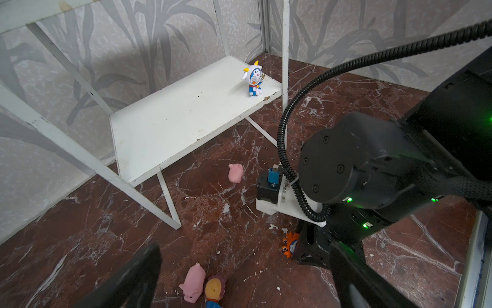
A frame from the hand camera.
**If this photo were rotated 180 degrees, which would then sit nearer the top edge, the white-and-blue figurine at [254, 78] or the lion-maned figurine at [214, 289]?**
the lion-maned figurine

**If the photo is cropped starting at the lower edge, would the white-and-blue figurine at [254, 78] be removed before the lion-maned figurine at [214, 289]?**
no

